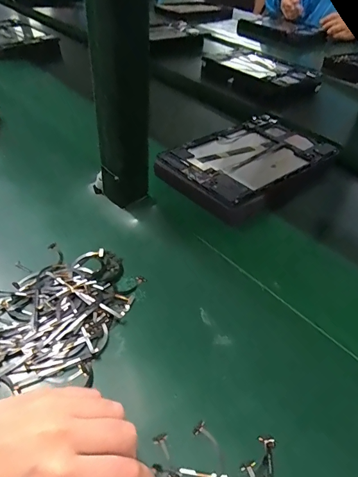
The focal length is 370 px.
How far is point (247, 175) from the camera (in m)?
0.527
